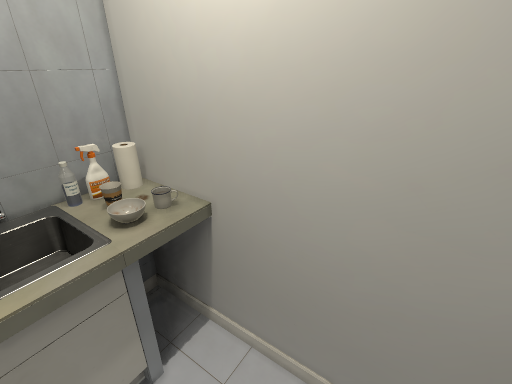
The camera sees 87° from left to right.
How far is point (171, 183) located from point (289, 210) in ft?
2.33

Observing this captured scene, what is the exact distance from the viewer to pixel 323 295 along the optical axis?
1115mm

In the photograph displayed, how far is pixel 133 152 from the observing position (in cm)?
139.3

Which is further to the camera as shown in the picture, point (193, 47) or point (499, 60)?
point (193, 47)

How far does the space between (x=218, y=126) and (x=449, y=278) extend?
0.95m

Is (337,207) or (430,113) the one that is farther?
(337,207)

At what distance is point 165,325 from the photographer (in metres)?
1.67

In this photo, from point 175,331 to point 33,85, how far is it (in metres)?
1.45

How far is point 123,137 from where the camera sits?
1.49m

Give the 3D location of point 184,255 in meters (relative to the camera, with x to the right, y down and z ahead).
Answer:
(-0.432, 0.384, 1.637)

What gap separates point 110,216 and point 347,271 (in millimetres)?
954

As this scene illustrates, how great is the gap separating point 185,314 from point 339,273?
1154mm

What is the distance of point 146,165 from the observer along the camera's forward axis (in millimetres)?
1525

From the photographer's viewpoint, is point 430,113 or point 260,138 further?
point 260,138

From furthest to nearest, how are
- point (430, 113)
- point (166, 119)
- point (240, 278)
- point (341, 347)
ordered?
point (240, 278) → point (166, 119) → point (341, 347) → point (430, 113)

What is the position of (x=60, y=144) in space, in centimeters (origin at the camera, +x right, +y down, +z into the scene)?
(-90.1, -21.9, 124.9)

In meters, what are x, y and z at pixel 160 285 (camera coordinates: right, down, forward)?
(-0.688, 0.674, 1.952)

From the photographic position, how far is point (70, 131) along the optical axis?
126.9 cm

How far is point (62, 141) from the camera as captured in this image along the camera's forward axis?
4.109 feet

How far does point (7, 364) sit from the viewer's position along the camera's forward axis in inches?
31.33

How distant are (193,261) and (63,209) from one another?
2.326 feet

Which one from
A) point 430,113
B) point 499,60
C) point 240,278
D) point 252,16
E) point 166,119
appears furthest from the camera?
point 240,278

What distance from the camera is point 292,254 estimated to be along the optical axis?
1132 millimetres
